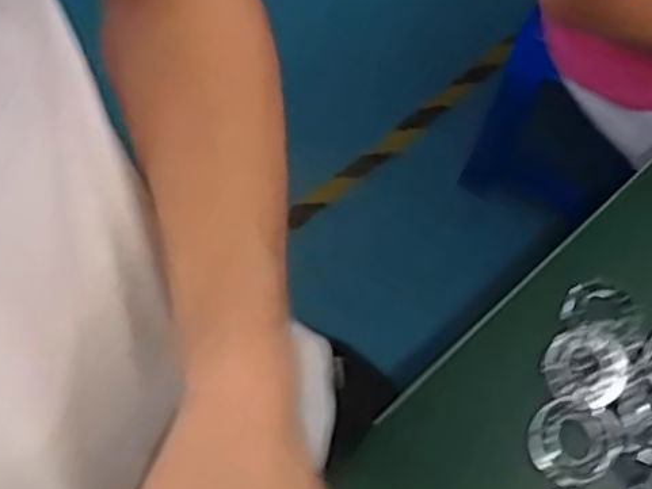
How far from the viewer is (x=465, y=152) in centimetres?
149.2

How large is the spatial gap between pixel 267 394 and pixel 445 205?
1260mm

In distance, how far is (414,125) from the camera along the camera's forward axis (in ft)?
5.069

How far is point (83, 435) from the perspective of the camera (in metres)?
0.317

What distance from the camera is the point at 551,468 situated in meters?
0.575

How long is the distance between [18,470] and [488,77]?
1288 mm

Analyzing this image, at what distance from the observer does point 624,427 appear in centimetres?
57.1

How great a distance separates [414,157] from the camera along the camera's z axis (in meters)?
1.530

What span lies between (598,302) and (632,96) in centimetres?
36.9

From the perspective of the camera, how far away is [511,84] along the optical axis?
1430mm

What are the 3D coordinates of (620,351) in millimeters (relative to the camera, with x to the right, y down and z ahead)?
(228, 82, 589)

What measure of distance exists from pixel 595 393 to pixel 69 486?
0.397 metres

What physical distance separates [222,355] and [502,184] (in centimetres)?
124.4

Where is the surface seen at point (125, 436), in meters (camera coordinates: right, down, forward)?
(-0.079, 0.077, 0.342)

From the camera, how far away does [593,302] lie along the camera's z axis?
618 millimetres

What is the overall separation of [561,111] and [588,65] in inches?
20.20

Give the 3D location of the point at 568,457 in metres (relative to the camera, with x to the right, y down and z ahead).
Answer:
(0.179, 0.154, 0.572)

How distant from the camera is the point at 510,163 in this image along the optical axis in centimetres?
144.9
